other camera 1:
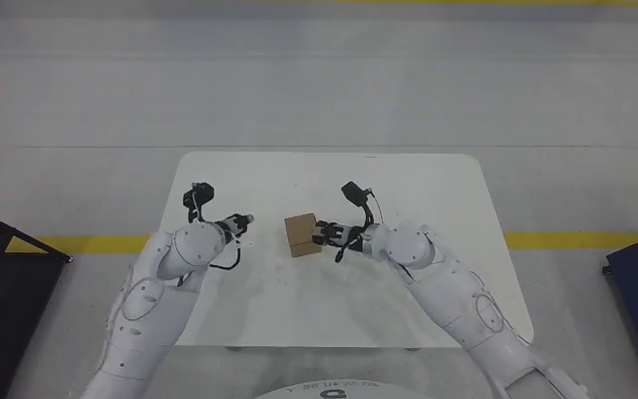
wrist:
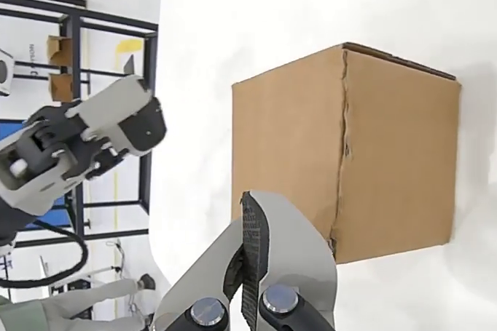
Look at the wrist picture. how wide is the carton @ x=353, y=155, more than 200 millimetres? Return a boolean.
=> false
